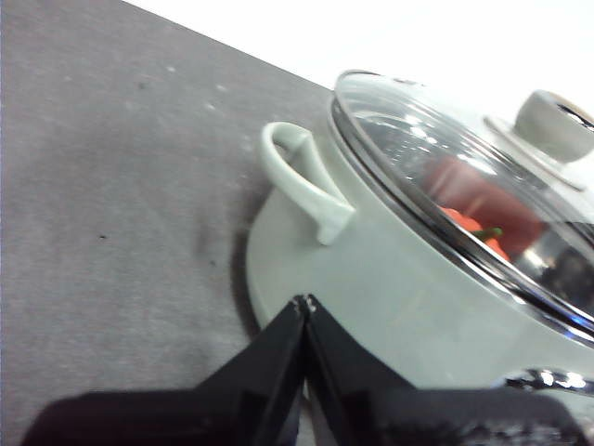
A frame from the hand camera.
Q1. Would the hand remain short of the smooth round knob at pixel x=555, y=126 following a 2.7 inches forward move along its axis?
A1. Yep

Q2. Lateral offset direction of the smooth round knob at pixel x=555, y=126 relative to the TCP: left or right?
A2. right

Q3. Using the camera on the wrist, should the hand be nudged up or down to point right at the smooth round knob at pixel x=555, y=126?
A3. up

